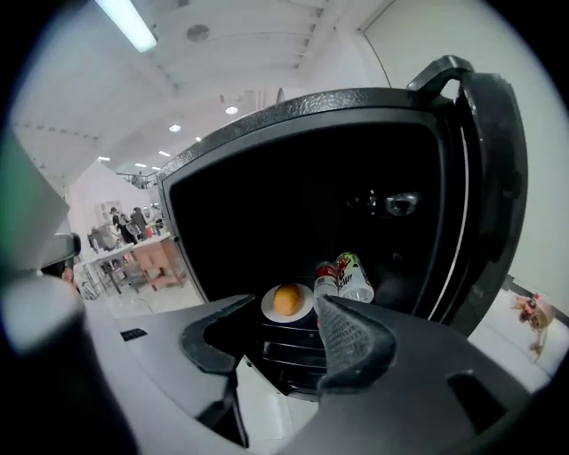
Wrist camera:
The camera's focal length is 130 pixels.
Q1. For my depth test, please say which of pixel (313, 261) and the white plate is the farther object. Reply in plain English.
A1. Comparing pixel (313, 261) with the white plate, the object at greater depth is pixel (313, 261).

